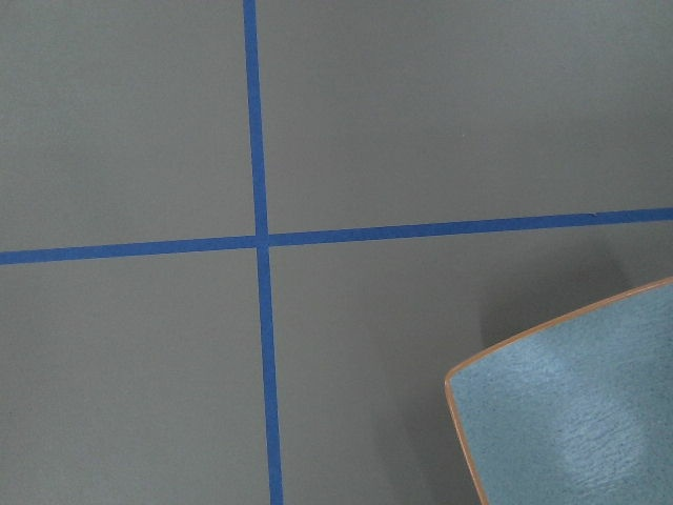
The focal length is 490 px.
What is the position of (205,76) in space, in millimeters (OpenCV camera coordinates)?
(-110, -150, 409)

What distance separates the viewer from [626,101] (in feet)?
1.34

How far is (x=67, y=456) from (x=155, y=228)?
0.20m

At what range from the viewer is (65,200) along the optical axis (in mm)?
403

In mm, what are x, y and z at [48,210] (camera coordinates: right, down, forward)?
(-238, -36, 403)

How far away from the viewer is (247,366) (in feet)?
1.30

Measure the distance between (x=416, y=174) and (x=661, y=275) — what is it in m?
0.22

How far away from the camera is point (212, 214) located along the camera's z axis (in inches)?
15.87

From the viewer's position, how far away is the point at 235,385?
39.6cm

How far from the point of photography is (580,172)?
1.334 ft

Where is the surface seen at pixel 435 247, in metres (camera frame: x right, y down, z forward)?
(0.082, -0.006, 0.403)

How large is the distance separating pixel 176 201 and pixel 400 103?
203mm

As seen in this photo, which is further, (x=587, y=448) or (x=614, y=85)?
(x=614, y=85)

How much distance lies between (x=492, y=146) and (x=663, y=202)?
0.15m

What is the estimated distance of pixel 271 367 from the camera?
15.62 inches

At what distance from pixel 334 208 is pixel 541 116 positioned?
7.47 inches

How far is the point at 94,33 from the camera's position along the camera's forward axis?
0.41 meters

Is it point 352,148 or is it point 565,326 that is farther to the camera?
point 352,148

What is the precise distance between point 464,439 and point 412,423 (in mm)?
61

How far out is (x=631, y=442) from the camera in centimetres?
34.0

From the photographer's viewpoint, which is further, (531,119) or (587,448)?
(531,119)
